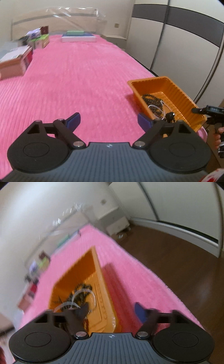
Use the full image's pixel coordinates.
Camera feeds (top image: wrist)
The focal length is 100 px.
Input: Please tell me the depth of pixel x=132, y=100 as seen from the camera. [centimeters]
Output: I'd say 36.3 centimeters.
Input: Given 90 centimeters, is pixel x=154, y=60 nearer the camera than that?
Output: No.
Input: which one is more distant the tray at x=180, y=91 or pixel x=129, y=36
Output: I think pixel x=129, y=36.
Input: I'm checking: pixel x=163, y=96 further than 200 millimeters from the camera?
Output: Yes.
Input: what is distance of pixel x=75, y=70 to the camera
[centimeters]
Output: I'd say 46.9 centimeters.
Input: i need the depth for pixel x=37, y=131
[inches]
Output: About 3.0 inches from the camera.
